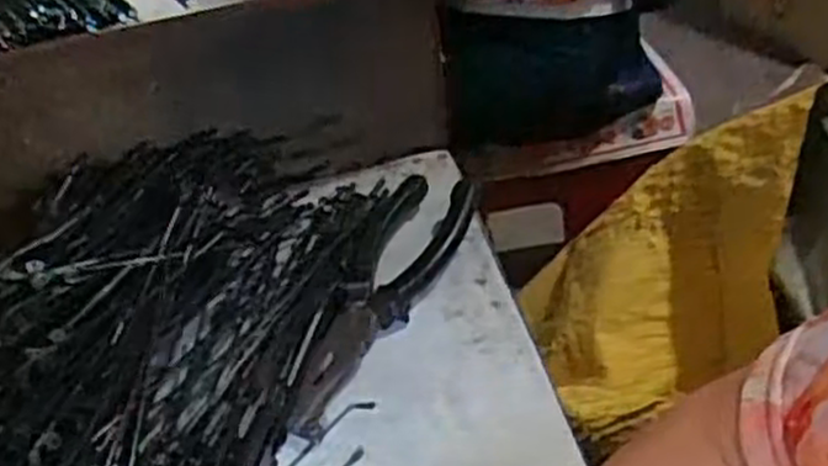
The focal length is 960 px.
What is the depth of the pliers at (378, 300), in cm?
49.8
